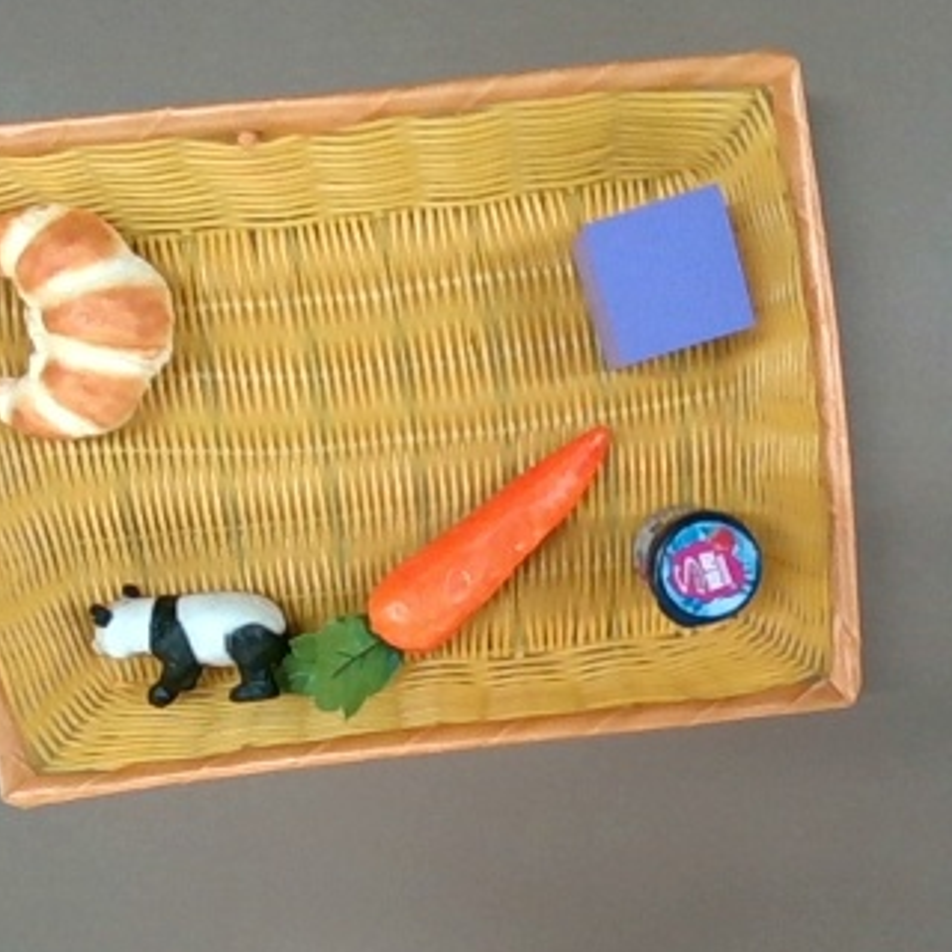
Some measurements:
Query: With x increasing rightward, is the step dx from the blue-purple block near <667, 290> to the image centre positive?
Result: no
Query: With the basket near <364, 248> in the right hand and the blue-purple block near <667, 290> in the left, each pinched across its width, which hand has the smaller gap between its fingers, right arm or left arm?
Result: left arm
